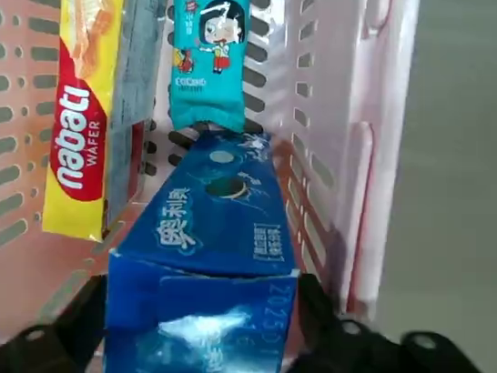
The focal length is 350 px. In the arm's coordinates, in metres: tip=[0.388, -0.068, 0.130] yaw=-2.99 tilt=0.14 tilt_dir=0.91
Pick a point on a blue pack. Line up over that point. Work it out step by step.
Blue pack: pixel (197, 327)
Going straight down, the gripper lands at: (206, 279)
Error right in the picture ≈ 0.005 m, ignoring height (the point only appears left of the landing spot because of the viewpoint)
Error up in the picture ≈ 0.015 m, ignoring height (the point only appears below the landing spot because of the viewpoint)
Picture right, in the arm's axes = (cos(yaw), sin(yaw)) = (cos(-2.99), sin(-2.99)) = (-0.989, -0.151)
Picture up, in the arm's axes = (-sin(yaw), cos(yaw)) = (0.151, -0.989)
Move = error right · picture right + error up · picture up = 0.005 · (-0.989, -0.151) + 0.015 · (0.151, -0.989) = (-0.003, -0.016) m
Target = tip + move = (0.388, -0.068) + (-0.003, -0.016) = (0.385, -0.084) m
Distance to move = √((-0.003)² + (-0.016)²) = 0.016 m
Lined up before moving (within 0.02 m)? 0.016 < 0.02, so yes
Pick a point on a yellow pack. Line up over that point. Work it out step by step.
Yellow pack: pixel (80, 132)
Going straight down, the gripper lands at: (206, 279)
Error right in the picture ≈ -0.070 m
Error up in the picture ≈ 0.061 m
Picture right, in the arm's axes = (cos(yaw), sin(yaw)) = (cos(-2.99), sin(-2.99)) = (-0.989, -0.151)
Picture up, in the arm's axes = (-sin(yaw), cos(yaw)) = (0.151, -0.989)
Move = error right · picture right + error up · picture up = -0.070 · (-0.989, -0.151) + 0.061 · (0.151, -0.989) = (0.078, -0.050) m
Target = tip + move = (0.388, -0.068) + (0.078, -0.050) = (0.466, -0.118) m
Distance to move = √(0.078² + (-0.050)²) = 0.093 m
Lined up before moving (within 0.02 m)? 0.093 ≥ 0.02, so no
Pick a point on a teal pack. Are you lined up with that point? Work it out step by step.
Teal pack: pixel (209, 72)
Going straight down, the gripper lands at: (206, 279)
Error right in the picture ≈ -0.010 m
Error up in the picture ≈ 0.091 m
Picture right, in the arm's axes = (cos(yaw), sin(yaw)) = (cos(-2.99), sin(-2.99)) = (-0.989, -0.151)
Picture up, in the arm's axes = (-sin(yaw), cos(yaw)) = (0.151, -0.989)
Move = error right · picture right + error up · picture up = -0.010 · (-0.989, -0.151) + 0.091 · (0.151, -0.989) = (0.024, -0.088) m
Target = tip + move = (0.388, -0.068) + (0.024, -0.088) = (0.412, -0.156) m
Distance to move = √(0.024² + (-0.088)²) = 0.091 m
Lined up (within 0.02 m)? 0.091 ≥ 0.02, so no
